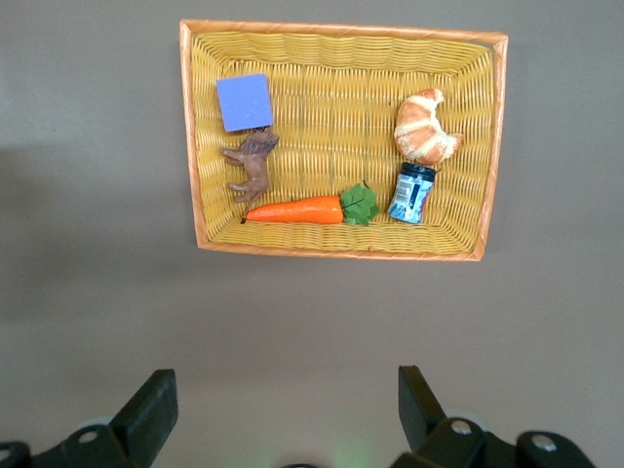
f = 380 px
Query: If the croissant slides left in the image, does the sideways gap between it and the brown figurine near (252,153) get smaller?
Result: yes
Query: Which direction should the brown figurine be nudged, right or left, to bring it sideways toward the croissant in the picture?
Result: right
